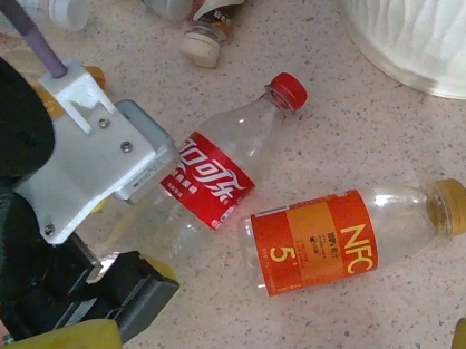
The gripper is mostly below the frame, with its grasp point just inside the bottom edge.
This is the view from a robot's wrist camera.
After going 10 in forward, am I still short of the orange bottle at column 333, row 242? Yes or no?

No

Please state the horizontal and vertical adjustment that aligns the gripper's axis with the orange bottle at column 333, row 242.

Right: 3.3 cm / down: 8.7 cm

